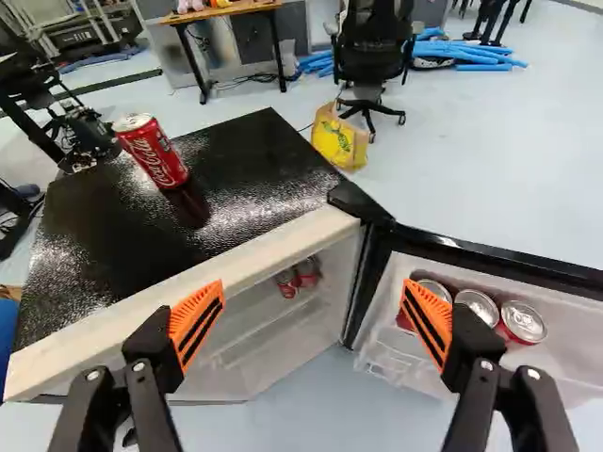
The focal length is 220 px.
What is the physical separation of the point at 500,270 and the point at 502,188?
1.532 metres

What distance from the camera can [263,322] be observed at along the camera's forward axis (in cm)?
61.4

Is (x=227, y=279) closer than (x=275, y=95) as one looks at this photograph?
Yes

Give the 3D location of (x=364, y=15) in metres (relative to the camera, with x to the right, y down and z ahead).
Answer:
(0.320, -1.341, 1.337)

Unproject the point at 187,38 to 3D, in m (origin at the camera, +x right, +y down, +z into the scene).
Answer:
(-1.191, -1.900, 2.100)

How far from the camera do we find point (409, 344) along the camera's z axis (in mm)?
407

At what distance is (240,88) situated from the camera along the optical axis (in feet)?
8.380

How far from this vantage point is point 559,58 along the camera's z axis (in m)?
2.611

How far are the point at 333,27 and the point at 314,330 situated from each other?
1.991m

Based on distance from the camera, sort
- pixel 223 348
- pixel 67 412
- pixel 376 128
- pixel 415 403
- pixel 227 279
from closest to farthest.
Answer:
pixel 67 412
pixel 227 279
pixel 223 348
pixel 415 403
pixel 376 128

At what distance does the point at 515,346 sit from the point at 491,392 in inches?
11.67

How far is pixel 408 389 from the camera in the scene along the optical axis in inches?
32.95

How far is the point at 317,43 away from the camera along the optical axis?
261.4cm

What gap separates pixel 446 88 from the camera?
223.8cm

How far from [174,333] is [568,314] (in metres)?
0.428

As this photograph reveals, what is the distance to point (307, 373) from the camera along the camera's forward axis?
886mm

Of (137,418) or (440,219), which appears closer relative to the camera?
(137,418)

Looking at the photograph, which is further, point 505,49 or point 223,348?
point 505,49

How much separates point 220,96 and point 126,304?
2.864 m

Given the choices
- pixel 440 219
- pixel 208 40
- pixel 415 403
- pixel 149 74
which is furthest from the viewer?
pixel 149 74

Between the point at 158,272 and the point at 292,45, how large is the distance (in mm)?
3002

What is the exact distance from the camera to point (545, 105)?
1.958m

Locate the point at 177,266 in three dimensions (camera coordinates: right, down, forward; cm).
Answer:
(-16.7, 3.8, 28.0)
